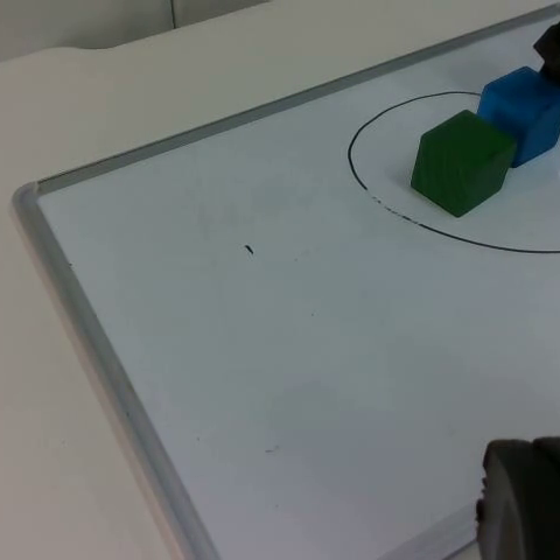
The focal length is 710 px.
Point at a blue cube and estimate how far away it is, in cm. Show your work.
Location: (522, 104)
Edges: (506, 75), (552, 146)
Apparent size = √((552 − 506)² + (146 − 75)²) = 85 px
True size ≈ 7.1 cm
Depth = focal length × true size / apparent size = 710 × 7.1 / 85 = 59.3 cm
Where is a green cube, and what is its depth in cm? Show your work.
Location: (464, 156)
Edges: (436, 203), (486, 121)
Apparent size = √((486 − 436)² + (203 − 121)²) = 96 px
True size ≈ 6.8 cm
Depth = focal length × true size / apparent size = 710 × 6.8 / 96 = 50.3 cm
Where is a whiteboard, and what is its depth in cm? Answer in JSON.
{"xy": [324, 341], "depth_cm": 47.1}
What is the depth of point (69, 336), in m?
0.48
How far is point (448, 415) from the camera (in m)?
0.43
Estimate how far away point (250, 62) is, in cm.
69.3
